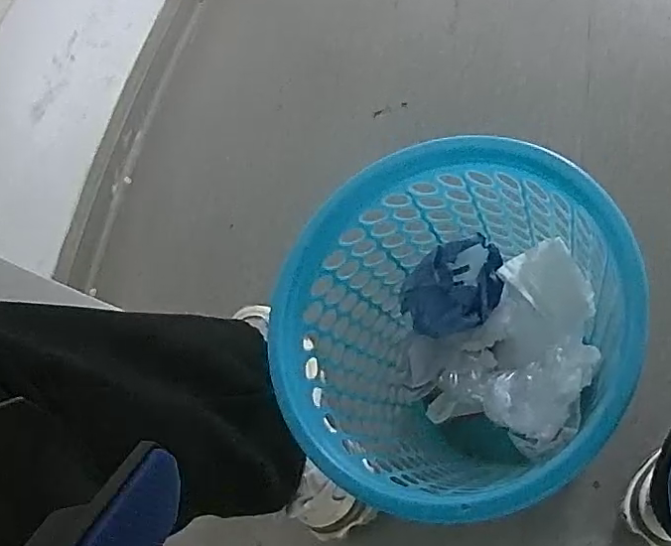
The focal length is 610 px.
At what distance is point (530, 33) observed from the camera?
29.19 inches

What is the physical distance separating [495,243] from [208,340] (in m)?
0.265

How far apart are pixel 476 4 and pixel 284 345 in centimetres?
60.8

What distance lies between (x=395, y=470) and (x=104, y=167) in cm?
72.6

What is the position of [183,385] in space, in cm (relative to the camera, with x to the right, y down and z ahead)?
(-11.5, 8.3, 44.1)

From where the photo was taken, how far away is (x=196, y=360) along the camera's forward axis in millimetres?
459

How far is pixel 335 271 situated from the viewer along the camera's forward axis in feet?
1.609

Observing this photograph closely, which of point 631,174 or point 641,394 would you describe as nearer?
point 641,394

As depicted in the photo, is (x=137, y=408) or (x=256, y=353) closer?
(x=137, y=408)

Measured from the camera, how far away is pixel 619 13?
0.694m

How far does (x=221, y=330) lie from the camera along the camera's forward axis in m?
0.518

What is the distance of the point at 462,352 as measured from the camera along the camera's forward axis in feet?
1.787

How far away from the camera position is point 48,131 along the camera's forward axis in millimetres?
833

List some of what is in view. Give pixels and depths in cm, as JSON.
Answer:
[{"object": "whitish bag", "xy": [551, 277], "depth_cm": 48.5}, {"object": "round blue plastic basket", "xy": [349, 447], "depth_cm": 42.6}, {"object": "crumpled dark blue wrapper", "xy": [452, 283], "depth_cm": 52.3}]

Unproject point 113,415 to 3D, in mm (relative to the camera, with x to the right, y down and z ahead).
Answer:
(-145, 90, 369)

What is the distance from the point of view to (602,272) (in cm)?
42.1

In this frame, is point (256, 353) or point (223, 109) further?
point (223, 109)

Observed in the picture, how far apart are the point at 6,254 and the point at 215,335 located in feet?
1.573
